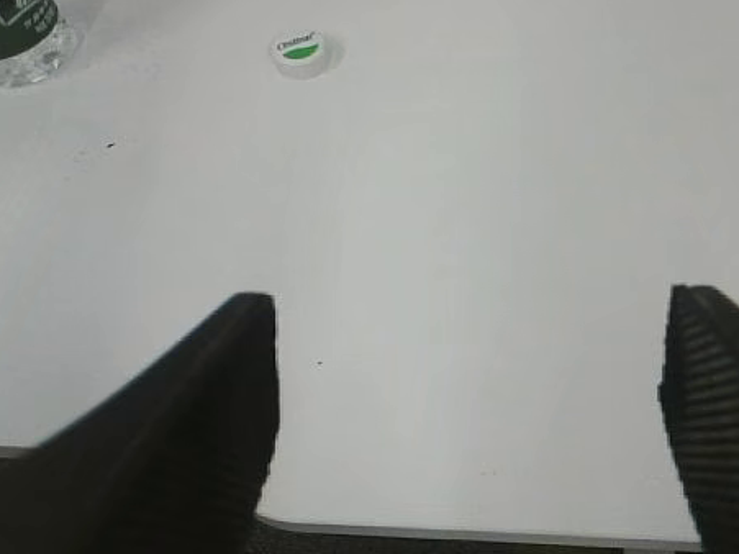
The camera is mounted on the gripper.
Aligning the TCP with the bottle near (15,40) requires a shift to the left.
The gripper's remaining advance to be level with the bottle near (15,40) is 32.3 cm.
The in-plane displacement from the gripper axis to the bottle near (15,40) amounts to 23.4 cm to the left and 3.4 cm down.
